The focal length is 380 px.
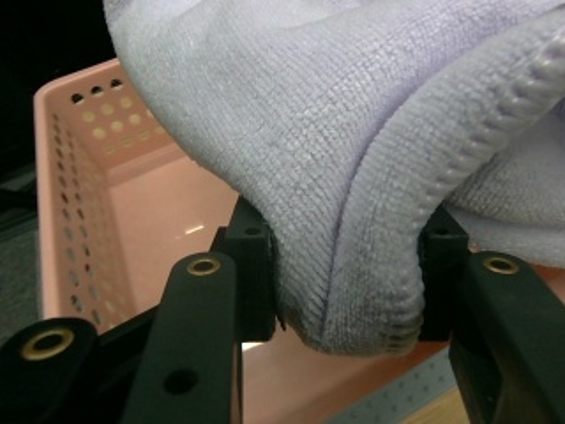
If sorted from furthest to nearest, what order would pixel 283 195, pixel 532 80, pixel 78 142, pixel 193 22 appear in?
pixel 78 142 → pixel 193 22 → pixel 283 195 → pixel 532 80

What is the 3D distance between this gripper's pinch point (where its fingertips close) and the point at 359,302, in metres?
0.034

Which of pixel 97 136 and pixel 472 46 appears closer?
pixel 472 46

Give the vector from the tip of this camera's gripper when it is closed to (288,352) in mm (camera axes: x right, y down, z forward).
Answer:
(-13, 74, 106)

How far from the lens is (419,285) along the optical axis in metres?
0.078

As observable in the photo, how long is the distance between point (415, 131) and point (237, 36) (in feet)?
0.176

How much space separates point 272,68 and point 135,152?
27.2cm

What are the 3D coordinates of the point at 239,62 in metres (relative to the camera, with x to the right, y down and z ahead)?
(-0.011, -0.037, 0.095)

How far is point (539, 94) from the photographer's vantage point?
0.215 ft

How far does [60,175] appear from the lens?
0.770 feet

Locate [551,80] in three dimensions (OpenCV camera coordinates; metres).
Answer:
(0.047, -0.023, 0.064)

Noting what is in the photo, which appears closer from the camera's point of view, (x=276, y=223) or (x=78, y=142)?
(x=276, y=223)

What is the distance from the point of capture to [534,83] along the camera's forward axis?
65 millimetres

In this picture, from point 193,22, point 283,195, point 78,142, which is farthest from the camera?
point 78,142

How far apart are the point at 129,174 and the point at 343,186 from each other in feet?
0.941

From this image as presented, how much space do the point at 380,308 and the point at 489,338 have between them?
2.2cm

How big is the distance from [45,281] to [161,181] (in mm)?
164

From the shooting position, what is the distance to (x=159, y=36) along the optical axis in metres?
0.110

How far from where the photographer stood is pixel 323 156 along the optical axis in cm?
8.2

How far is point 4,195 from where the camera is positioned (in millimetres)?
1174

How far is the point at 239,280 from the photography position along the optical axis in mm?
82

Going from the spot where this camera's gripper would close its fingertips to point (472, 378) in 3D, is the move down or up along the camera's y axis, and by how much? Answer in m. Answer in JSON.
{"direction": "down", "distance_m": 0.025}

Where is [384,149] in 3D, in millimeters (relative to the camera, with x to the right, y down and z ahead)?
(21, -13, 77)

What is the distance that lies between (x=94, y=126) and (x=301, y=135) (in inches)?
10.83

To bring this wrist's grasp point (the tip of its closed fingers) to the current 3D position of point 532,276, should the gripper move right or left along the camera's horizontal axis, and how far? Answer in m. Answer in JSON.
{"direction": "right", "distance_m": 0.030}

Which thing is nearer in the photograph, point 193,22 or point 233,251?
point 233,251

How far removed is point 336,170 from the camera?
81 mm
